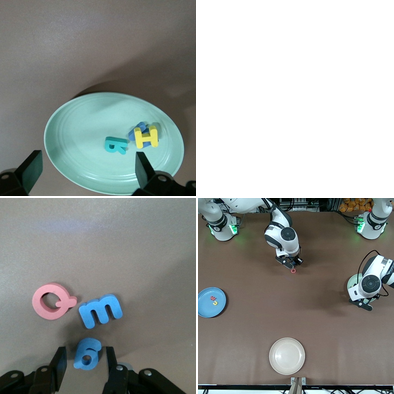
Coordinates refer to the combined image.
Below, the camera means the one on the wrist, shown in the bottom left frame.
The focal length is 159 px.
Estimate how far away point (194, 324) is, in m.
0.160
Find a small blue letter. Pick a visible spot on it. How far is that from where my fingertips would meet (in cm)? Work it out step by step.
Where the fingertips would meet: at (86, 354), depth ≈ 16.4 cm
Small blue letter: at (86, 353), depth ≈ 15.6 cm
Ahead = object depth − fingertip depth = 15.6 − 16.4 = -0.8 cm
Right of the fingertips ≈ 0.1 cm
Down from the fingertips ≈ -0.3 cm
Total distance = √(ahead² + right² + down²) = √((-0.8)² + 0.1² + (-0.3)²) = 0.9 cm
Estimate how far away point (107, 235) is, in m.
0.135
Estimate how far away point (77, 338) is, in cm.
15.9
